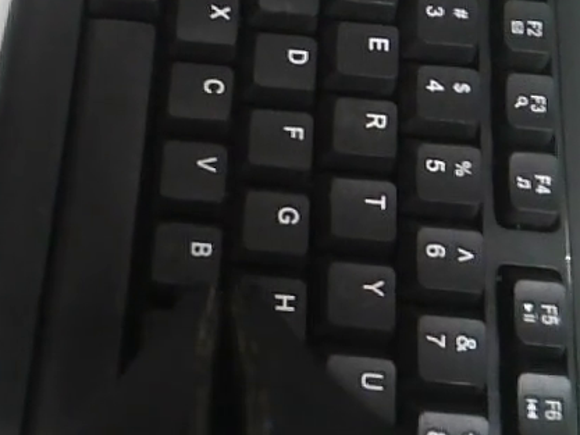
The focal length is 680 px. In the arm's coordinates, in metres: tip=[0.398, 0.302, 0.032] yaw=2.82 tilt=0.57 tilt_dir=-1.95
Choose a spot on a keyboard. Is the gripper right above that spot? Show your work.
Keyboard: pixel (306, 86)
Going straight down, the gripper lands at: (215, 360)
Gap right in the image ≈ 0.022 m
Gap up in the image ≈ 0.062 m
Image right, in the arm's axes = (cos(yaw), sin(yaw)) = (cos(2.82), sin(2.82)) = (-0.949, 0.316)
Image up, in the arm's axes = (-sin(yaw), cos(yaw)) = (-0.316, -0.949)
Move = gap right · image right + gap up · image up = 0.022 · (-0.949, 0.316) + 0.062 · (-0.316, -0.949) = (-0.040, -0.052) m
New position = tip + move = (0.398, 0.302) + (-0.040, -0.052) = (0.358, 0.250) m
Length of the move = √((-0.040)² + (-0.052)²) = 0.066 m
Lined up (within 0.02 m)? 0.066 ≥ 0.02, so no
